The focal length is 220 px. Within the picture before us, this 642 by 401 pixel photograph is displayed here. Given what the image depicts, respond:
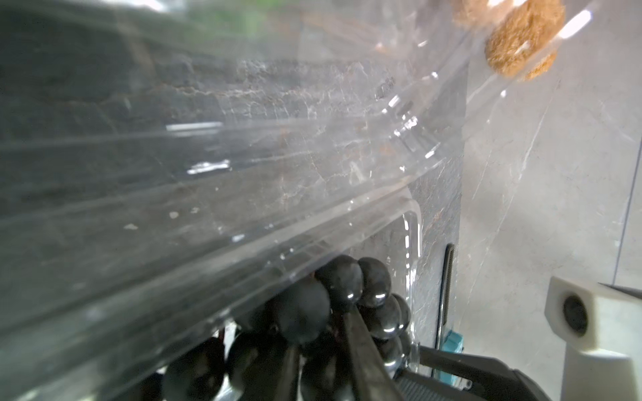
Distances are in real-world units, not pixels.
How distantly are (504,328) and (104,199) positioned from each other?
23.45 inches

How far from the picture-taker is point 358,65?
15.4cm

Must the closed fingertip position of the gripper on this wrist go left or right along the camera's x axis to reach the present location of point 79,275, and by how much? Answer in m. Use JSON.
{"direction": "left", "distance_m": 0.077}

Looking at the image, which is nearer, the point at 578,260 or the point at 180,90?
the point at 180,90

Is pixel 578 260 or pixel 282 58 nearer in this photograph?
pixel 282 58

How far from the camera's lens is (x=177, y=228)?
89 mm

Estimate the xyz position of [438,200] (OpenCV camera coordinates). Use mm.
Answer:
(155, 10, 293)

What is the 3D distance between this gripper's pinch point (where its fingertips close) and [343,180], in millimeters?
85

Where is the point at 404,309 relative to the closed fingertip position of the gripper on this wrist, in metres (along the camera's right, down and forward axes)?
(0.042, 0.004, 0.016)

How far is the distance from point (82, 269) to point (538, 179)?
505 mm

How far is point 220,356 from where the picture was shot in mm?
75

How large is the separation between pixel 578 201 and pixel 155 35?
503 millimetres

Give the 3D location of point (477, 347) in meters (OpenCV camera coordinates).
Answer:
(0.328, 0.304, 0.468)

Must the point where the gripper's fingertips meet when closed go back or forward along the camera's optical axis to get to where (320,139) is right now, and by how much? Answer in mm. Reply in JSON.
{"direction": "forward", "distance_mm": 41}

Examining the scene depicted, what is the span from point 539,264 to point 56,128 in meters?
0.550

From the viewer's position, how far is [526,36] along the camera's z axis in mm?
241

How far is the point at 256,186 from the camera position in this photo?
0.362 feet

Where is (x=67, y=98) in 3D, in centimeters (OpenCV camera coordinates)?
(-7.4, -2.6, 6.6)

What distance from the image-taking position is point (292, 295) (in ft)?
0.247

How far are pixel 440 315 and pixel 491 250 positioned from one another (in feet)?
0.561

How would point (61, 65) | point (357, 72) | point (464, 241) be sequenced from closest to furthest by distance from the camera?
point (61, 65)
point (357, 72)
point (464, 241)

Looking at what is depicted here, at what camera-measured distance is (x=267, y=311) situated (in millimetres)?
78

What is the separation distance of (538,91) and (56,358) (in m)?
0.517

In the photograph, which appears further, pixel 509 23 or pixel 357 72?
pixel 509 23

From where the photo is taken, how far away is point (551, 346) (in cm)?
37.8

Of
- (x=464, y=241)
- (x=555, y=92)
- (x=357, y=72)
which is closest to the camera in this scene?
(x=357, y=72)

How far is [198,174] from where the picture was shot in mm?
92
